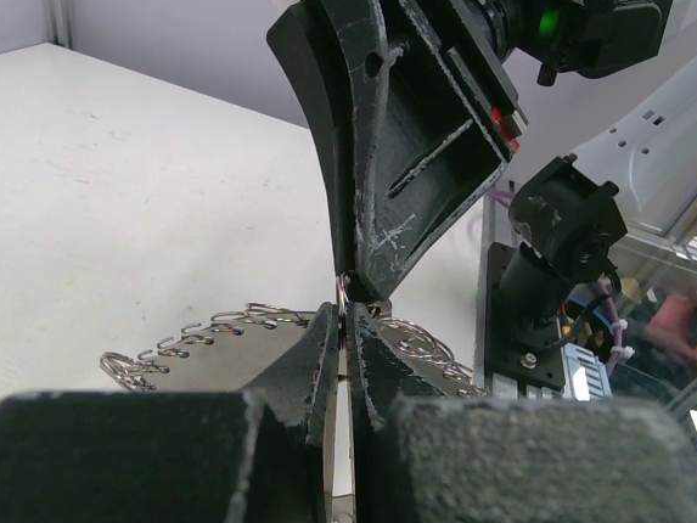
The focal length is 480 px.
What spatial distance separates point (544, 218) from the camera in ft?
1.315

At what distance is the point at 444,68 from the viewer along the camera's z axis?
0.176m

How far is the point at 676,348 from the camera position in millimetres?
499

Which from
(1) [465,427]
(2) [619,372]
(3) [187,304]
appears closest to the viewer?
(1) [465,427]

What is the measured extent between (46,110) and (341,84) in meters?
0.539

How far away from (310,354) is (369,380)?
18mm

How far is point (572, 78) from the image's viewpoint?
0.636 meters

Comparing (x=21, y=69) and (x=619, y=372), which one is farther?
(x=21, y=69)

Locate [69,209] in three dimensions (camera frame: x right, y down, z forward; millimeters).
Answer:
(-258, -48, 437)

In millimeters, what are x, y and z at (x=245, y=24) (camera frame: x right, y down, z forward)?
(-153, -351, 698)

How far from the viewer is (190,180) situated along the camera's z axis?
0.522 metres

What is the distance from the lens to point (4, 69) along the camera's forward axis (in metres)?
0.620

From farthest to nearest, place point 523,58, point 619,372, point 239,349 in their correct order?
point 523,58
point 619,372
point 239,349

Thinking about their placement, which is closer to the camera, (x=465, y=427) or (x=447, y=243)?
(x=465, y=427)

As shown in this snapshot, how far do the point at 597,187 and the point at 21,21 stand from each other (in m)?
0.814

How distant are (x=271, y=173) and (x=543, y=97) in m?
0.392

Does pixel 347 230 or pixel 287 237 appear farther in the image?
pixel 287 237

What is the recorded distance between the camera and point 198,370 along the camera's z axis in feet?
0.517

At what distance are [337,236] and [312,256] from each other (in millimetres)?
304

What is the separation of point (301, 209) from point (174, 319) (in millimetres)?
207

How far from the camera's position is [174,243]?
43.6 cm

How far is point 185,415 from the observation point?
0.109 ft

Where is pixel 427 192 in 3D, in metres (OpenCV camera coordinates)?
(0.030, -0.026, 0.178)
